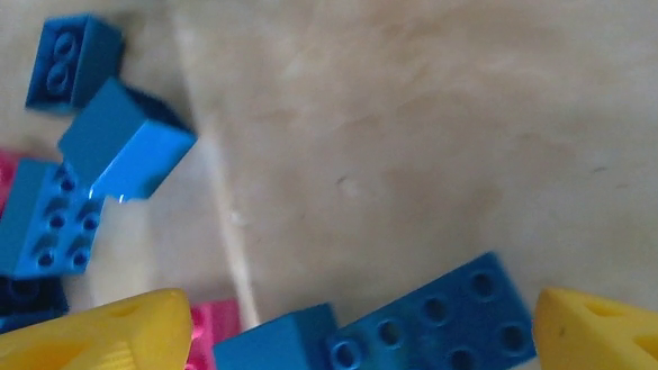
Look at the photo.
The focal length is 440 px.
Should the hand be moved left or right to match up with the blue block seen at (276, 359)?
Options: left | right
left

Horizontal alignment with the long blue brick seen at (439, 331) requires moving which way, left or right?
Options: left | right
right

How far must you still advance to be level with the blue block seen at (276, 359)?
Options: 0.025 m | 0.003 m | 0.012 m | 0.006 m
0.025 m

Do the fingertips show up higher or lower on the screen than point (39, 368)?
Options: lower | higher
higher

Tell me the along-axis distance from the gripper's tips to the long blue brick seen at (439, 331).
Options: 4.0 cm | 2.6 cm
2.6 cm

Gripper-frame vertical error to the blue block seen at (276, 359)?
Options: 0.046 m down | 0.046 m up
0.046 m down

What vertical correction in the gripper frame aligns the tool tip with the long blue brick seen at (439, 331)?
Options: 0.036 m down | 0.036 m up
0.036 m down

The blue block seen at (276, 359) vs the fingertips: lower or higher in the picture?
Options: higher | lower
lower

